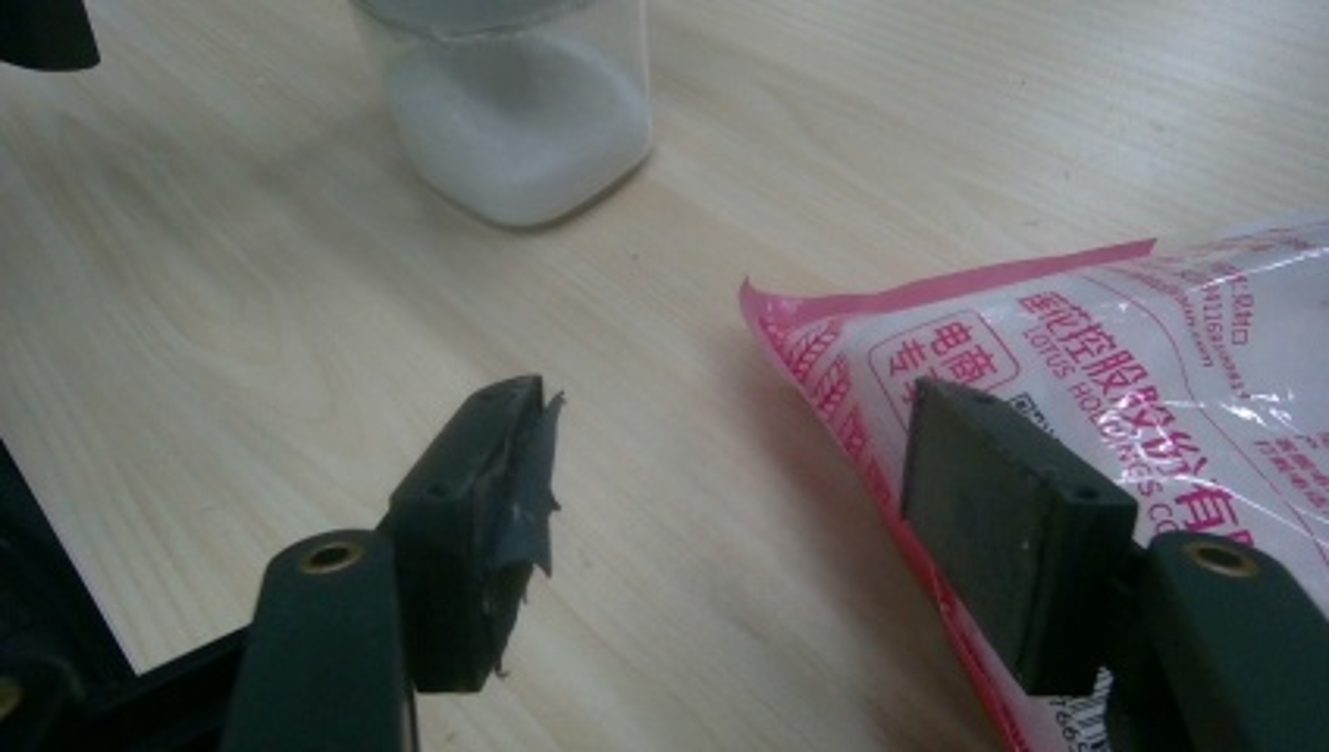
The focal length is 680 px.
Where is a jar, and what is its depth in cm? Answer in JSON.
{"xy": [515, 73], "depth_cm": 17.7}
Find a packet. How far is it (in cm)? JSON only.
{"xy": [1155, 352], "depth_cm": 12.4}
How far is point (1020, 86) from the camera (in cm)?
25.6
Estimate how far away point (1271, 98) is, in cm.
24.3
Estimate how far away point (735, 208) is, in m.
0.225
